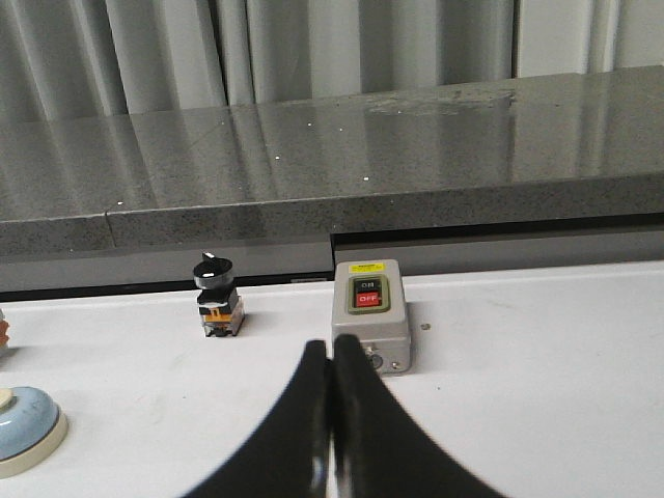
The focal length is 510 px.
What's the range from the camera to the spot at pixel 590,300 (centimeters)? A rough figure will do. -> 46 cm
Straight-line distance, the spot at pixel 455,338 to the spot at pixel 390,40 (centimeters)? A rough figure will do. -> 80 cm
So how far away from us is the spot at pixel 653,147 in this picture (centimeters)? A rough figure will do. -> 53 cm
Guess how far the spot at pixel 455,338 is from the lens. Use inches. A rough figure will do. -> 17 in
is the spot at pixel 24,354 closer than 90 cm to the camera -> Yes
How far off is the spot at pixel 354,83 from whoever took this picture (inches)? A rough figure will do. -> 41 in
